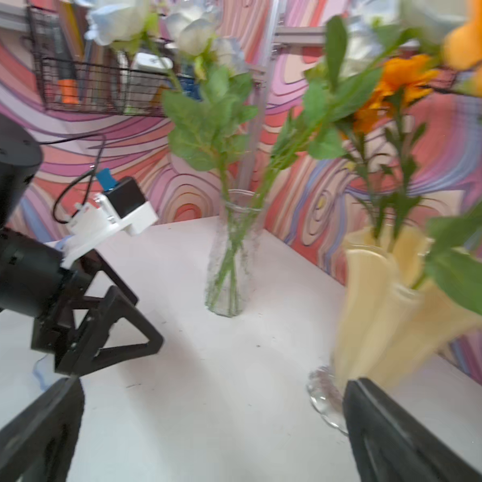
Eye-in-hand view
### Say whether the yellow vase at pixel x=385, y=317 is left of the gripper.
No

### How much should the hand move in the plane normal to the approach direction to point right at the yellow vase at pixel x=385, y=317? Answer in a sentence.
The sideways and vertical offset from the gripper's axis to the yellow vase at pixel x=385, y=317 is 6.2 in to the right and 3.5 in down.

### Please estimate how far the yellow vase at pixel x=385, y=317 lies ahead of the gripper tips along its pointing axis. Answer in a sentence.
Along the tool axis, the yellow vase at pixel x=385, y=317 sits beyond the tool tip by 5.4 in.

